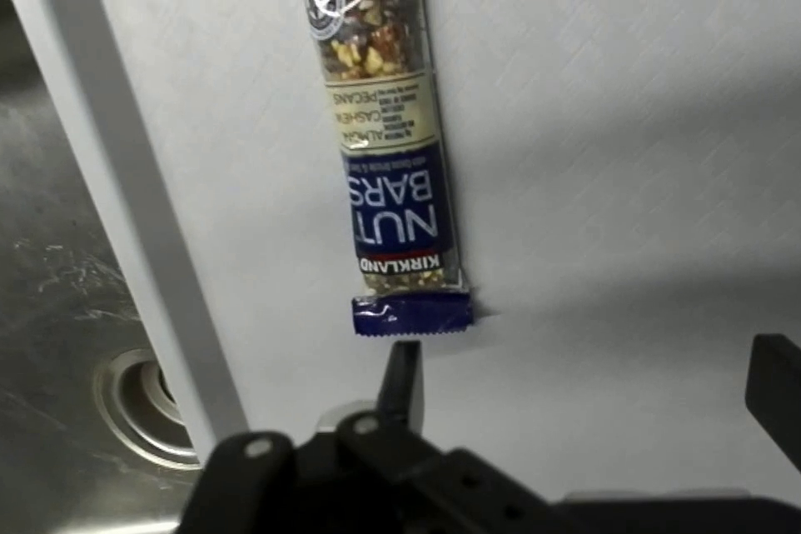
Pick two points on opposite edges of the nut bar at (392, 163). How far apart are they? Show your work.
True span: about 3.5 cm
Edge pixels: (345, 171), (445, 155)
Span in pixels = sqrt((445 - 345)^2 + (171 - 155)^2) = 101 px
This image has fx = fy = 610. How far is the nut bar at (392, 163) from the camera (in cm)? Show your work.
Distance = focal length * true span / span in pixels = 610 * 3.5 / 101 = 21.1 cm
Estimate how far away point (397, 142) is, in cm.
20.0
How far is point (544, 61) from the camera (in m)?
0.20
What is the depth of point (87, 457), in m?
0.51
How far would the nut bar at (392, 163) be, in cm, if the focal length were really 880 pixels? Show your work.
Distance = focal length * true span / span in pixels = 880 * 3.5 / 101 = 30.5 cm
